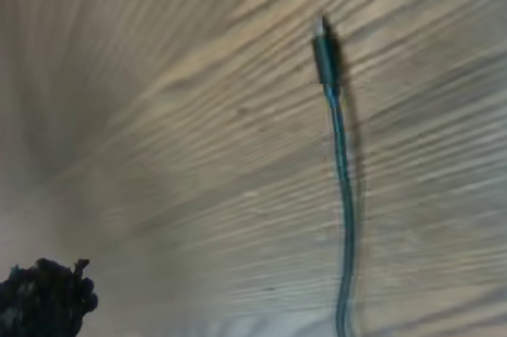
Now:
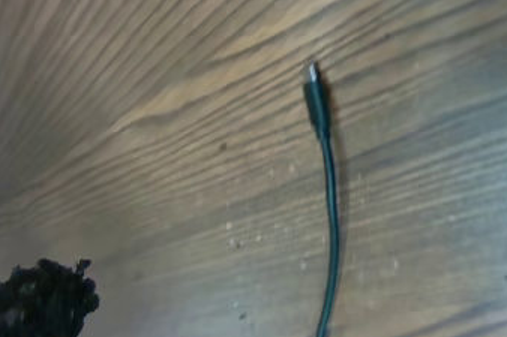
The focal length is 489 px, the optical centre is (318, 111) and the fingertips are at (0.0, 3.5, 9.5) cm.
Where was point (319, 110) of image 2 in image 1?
[327, 68]
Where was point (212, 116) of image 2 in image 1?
[231, 78]
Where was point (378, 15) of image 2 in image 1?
out of view
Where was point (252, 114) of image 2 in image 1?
[268, 75]
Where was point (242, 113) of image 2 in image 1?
[258, 74]
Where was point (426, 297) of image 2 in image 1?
[448, 275]
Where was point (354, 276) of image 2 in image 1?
[373, 249]
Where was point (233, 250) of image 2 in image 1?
[257, 219]
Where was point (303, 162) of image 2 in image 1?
[318, 125]
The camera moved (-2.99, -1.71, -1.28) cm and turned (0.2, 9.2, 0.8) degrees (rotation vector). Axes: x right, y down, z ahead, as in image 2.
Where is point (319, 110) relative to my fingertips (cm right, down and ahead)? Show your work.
Same point in image 1: (327, 68)
Lens distortion: small
With the camera's turn undone = (327, 68) rotated by (-0.2, -9.2, -0.8) degrees = (247, 70)
Shift in x = 247 - 319 = -72 px
Pixels from centre = 247 - 318 = -71 px
Depth = (focal length * move right - pixels from centre * move ahead) / shift = (489 * (-2.99) - (-71) * (-1.28)) / (-72) = (-1462.11 - 90.88) / (-72) = -1552.99 / (-72) = 21.6 cm
Right of the camera = (x - centre x) * depth / focal length = (319 - 318) * 21.6 / 489 = 0.0 cm
Down from the camera = (y - centre y) * depth / focal length = (110 - 111) * 21.6 / 489 = 0.0 cm
Offset = (right, down, depth) - fingertips = (0.0, 0.0, 21.6) - (0.0, 3.5, 9.5) = (0.0, -3.5, 12.1) cm
Between the fingers? no
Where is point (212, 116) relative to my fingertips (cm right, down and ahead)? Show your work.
Same point in image 1: (231, 78)
Lens distortion: small
With the camera's turn undone = (231, 78) rotated by (-0.2, -9.2, -0.8) degrees = (146, 80)
Shift in x = 146 - 212 = -66 px
Pixels from centre = 146 - 318 = -172 px
Depth = (focal length * move right - pixels from centre * move ahead) / shift = (489 * (-2.99) - (-172) * (-1.28)) / (-66) = (-1462.11 - 220.16) / (-66) = -1682.27 / (-66) = 25.5 cm
Right of the camera = (x - centre x) * depth / focal length = (212 - 318) * 25.5 / 489 = -5.5 cm
Down from the camera = (y - centre y) * depth / focal length = (116 - 111) * 25.5 / 489 = 0.3 cm
Offset = (right, down, depth) - fingertips = (-5.5, 0.3, 25.5) - (0.0, 3.5, 9.5) = (-5.5, -3.2, 16.0) cm
Between the fingers? no
